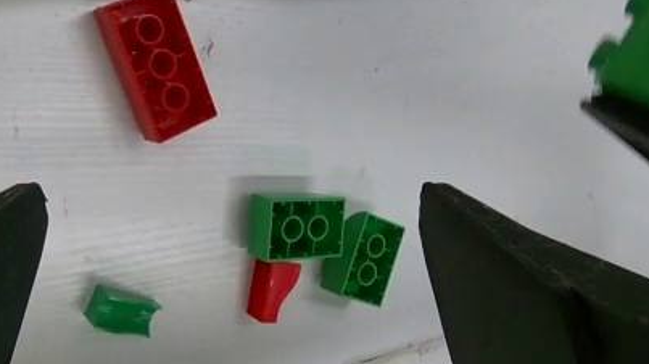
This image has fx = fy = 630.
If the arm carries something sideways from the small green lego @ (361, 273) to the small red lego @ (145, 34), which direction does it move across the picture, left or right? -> Left
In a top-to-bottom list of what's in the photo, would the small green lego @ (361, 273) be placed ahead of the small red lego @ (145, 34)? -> No
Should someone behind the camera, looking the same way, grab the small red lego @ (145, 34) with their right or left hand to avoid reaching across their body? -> Left
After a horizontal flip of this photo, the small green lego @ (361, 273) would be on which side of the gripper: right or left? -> Left
